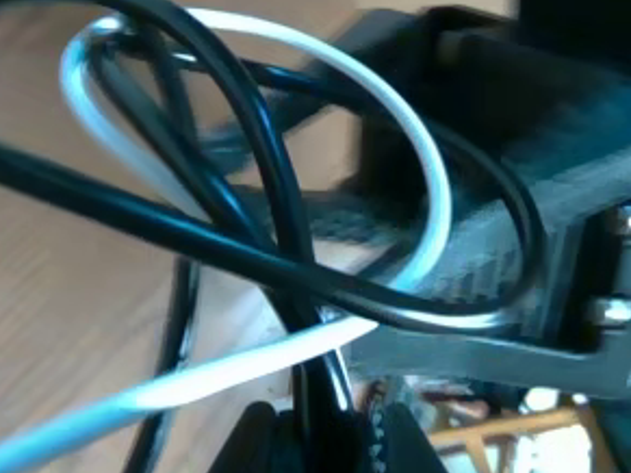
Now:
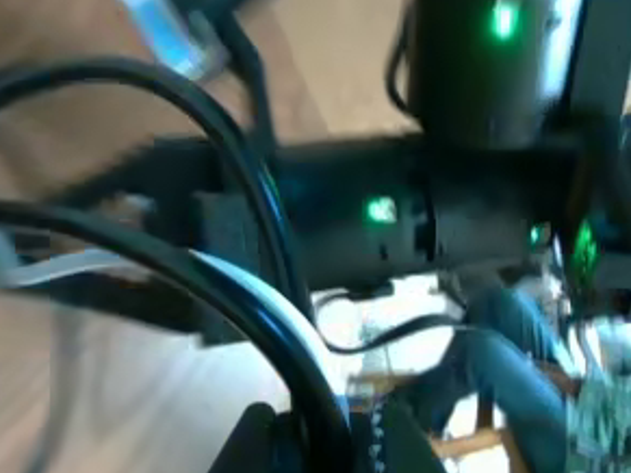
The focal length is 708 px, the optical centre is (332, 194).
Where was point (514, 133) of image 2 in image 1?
moved
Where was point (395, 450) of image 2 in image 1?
on the gripper
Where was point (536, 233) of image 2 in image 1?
moved
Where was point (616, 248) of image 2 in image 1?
moved
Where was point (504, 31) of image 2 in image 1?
moved
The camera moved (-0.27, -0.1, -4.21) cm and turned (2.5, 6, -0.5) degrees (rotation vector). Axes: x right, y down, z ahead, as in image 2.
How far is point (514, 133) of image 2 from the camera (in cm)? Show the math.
Match in image 1: it moved, so can't triangulate
Depth ≈ 22.4 cm
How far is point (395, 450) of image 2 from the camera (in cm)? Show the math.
Match in image 1: it moves with the camera, so can't triangulate
Depth ≈ 7.8 cm
